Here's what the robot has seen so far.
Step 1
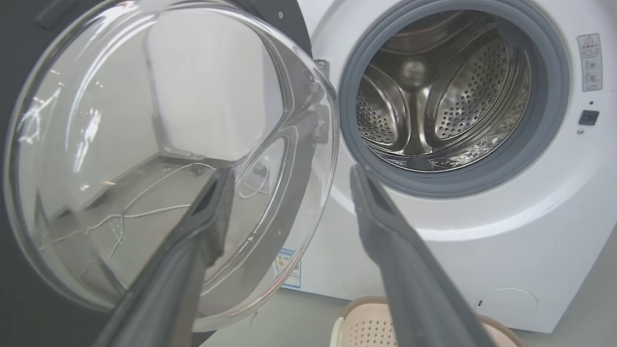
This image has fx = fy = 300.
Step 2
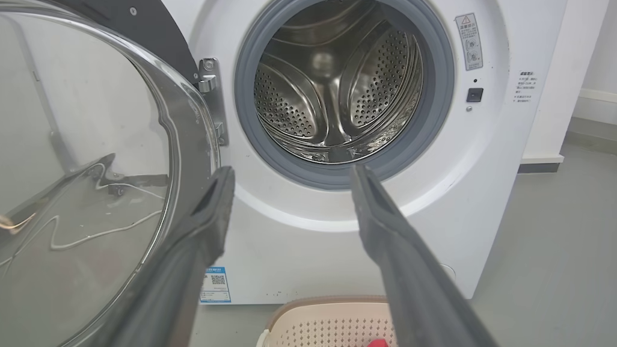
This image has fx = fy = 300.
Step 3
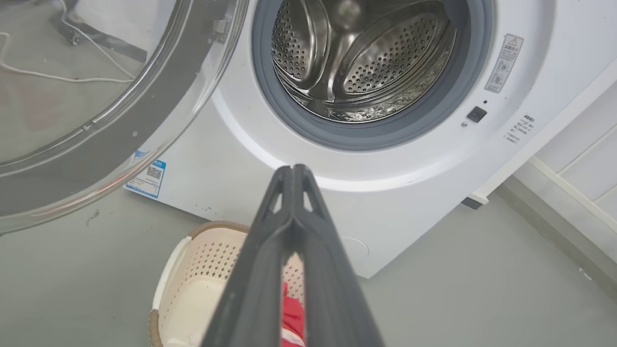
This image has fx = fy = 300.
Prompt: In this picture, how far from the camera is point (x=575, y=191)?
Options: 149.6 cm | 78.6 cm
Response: 149.6 cm

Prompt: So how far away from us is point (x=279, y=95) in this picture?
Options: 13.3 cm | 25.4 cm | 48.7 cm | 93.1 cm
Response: 48.7 cm

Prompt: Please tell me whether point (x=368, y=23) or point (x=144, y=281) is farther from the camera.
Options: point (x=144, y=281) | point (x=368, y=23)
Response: point (x=368, y=23)

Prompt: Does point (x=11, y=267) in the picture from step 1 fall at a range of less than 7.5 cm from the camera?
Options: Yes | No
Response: No

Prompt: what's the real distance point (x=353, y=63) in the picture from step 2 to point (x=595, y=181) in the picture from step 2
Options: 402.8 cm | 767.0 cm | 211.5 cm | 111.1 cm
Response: 111.1 cm

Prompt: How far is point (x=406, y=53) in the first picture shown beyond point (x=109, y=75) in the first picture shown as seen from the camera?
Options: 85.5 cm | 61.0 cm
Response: 61.0 cm

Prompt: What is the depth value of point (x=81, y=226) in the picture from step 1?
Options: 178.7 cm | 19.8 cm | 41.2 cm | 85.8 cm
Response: 19.8 cm

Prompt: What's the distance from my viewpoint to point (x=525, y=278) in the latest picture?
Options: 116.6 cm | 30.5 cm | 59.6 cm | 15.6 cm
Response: 116.6 cm

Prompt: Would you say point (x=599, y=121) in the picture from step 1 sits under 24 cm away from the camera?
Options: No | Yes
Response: No

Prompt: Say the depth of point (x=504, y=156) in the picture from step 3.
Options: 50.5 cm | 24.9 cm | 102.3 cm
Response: 50.5 cm

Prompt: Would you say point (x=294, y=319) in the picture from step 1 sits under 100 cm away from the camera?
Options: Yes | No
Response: Yes

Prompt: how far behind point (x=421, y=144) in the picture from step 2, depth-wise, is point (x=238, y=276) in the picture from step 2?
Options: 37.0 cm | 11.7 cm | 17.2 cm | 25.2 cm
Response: 11.7 cm

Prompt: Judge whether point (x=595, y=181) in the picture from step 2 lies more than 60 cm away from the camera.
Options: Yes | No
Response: Yes

